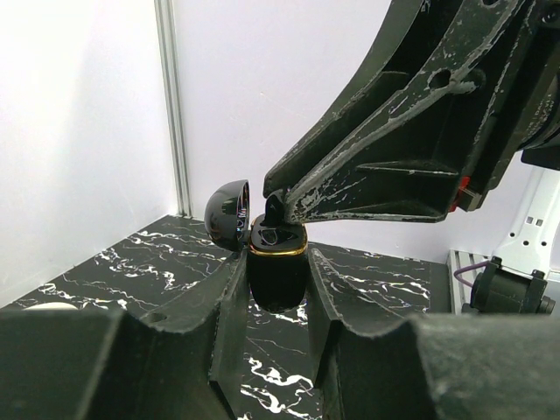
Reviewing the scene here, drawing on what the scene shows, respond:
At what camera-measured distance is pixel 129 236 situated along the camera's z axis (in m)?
0.850

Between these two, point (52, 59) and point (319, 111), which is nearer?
point (52, 59)

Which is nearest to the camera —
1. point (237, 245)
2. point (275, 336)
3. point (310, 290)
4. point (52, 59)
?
point (310, 290)

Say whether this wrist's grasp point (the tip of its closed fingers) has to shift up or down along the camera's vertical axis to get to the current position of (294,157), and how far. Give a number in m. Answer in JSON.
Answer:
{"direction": "up", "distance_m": 0.045}

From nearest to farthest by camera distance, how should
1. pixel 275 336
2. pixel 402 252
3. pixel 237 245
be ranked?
pixel 237 245, pixel 275 336, pixel 402 252

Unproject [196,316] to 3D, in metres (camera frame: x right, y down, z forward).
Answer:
(-0.019, 0.023, 0.075)

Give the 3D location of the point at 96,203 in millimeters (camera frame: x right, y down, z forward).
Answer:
(-410, -22, 752)

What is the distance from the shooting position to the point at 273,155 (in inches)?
34.00

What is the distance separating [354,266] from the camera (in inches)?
28.66

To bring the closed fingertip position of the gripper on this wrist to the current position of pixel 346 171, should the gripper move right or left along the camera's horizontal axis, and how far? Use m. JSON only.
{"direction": "right", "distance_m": 0.029}

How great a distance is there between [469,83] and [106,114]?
2.544 feet

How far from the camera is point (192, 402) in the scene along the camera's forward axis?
0.053 m

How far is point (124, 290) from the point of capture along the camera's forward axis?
2.123 ft

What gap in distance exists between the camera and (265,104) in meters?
0.822

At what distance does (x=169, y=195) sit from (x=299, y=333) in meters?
0.612

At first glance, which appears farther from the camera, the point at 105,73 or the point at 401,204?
the point at 105,73

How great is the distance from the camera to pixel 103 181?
2.491 feet

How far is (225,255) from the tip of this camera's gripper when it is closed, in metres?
0.637

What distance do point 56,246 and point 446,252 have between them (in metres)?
0.856

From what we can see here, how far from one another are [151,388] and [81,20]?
2.677ft

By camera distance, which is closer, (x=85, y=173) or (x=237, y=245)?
(x=237, y=245)

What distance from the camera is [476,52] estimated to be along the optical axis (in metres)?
0.122

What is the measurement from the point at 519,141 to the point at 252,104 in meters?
0.746

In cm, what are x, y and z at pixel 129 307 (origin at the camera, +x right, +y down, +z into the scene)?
(-27.0, 16.7, 60.1)

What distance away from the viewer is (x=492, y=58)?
0.421ft

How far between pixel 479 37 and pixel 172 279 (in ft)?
2.165

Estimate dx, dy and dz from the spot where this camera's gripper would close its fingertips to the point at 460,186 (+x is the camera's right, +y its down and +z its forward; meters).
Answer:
(0.086, -0.032, 0.009)
